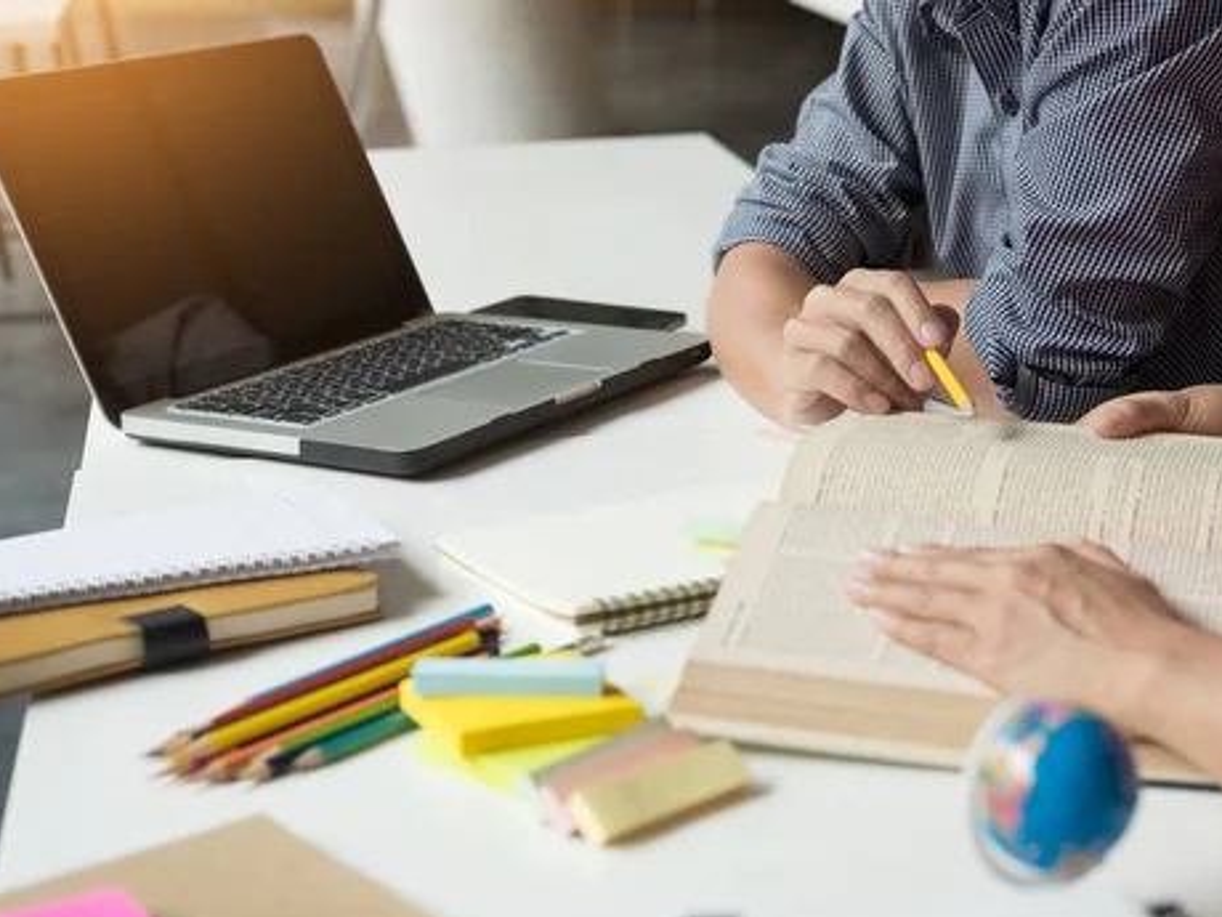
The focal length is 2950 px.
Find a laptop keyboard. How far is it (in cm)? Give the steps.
Pixel: (367, 373)
Edge pixels: (171, 407), (564, 330)
Span in the image = sqrt((564 - 171)^2 + (407 - 330)^2) = 400 px
Actual span ≈ 19.4 cm
Distance = focal length * actual span / span in the image = 2950 * 19.4 / 400 = 143.1 cm
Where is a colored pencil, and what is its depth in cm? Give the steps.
Pixel: (333, 673)
Edge pixels: (150, 753), (490, 610)
Span in the image = sqrt((490 - 150)^2 + (753 - 610)^2) = 369 px
Actual span ≈ 13.5 cm
Distance = focal length * actual span / span in the image = 2950 * 13.5 / 369 = 107.9 cm
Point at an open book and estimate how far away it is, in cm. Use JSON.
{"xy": [989, 495], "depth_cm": 114.3}
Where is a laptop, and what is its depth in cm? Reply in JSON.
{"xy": [266, 272], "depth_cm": 145.8}
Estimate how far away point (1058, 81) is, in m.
1.314
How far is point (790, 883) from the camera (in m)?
0.950
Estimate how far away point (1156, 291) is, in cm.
130.3
